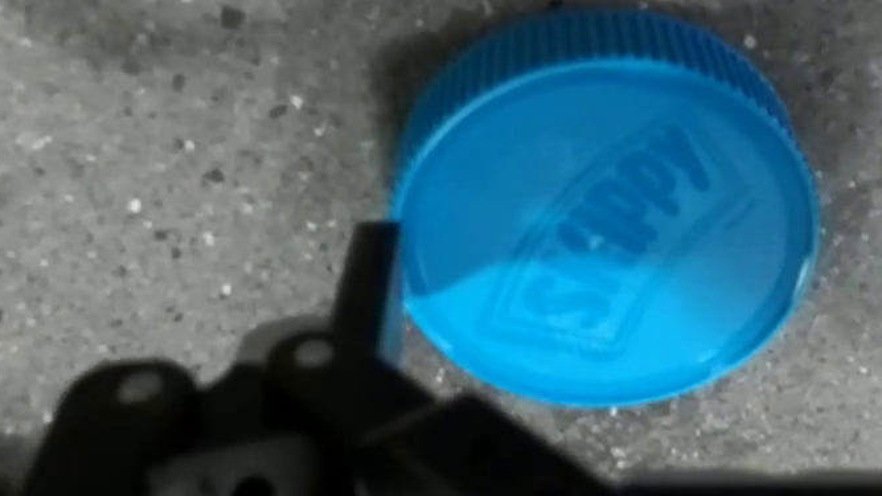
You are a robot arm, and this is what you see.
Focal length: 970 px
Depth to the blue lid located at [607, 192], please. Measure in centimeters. 15 cm from the camera.
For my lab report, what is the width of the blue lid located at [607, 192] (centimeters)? My estimate is 7 cm.
